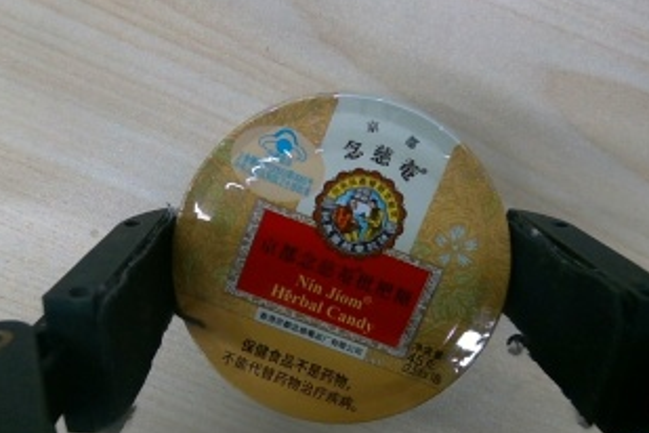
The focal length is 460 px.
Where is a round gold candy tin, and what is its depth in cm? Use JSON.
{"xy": [341, 246], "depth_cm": 9.5}
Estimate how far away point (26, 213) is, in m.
0.119
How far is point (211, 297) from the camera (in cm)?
8.7
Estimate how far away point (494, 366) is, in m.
0.122
